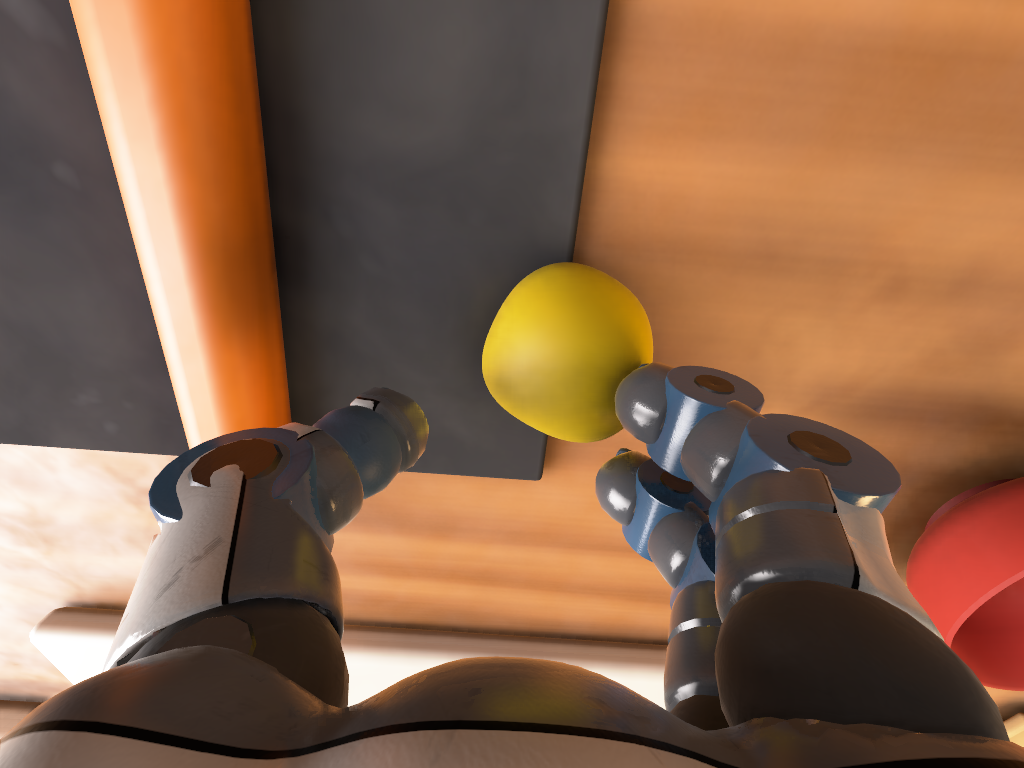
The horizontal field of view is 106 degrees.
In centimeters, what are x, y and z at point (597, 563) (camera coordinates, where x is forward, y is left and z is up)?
(22.2, -5.0, -10.4)

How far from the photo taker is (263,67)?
0.109 metres

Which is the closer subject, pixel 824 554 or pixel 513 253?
pixel 824 554

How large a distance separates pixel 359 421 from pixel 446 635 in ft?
0.736

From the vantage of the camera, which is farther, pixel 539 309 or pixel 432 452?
pixel 432 452

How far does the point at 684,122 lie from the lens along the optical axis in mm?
119

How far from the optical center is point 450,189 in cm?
12.3

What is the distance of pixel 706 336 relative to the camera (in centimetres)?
15.3

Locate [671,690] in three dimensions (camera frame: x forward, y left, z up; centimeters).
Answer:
(6.9, -2.9, -5.5)

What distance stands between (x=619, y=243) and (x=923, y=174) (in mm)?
98

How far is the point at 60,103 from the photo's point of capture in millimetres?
114

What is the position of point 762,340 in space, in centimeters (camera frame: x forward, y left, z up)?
(15.3, -10.0, 1.7)

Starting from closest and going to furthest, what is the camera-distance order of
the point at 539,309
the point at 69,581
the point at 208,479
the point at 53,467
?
the point at 208,479
the point at 539,309
the point at 53,467
the point at 69,581

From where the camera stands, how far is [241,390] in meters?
0.135

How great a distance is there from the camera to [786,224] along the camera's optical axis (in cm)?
13.2

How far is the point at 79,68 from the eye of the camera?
110mm

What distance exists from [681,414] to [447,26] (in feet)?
0.391

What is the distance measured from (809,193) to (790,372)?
0.227 feet

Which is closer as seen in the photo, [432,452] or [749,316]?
[749,316]

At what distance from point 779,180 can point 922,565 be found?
0.188m

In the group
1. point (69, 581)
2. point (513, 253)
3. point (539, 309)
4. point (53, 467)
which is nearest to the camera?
point (539, 309)

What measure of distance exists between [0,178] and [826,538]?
0.777 ft

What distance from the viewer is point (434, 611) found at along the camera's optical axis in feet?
0.816
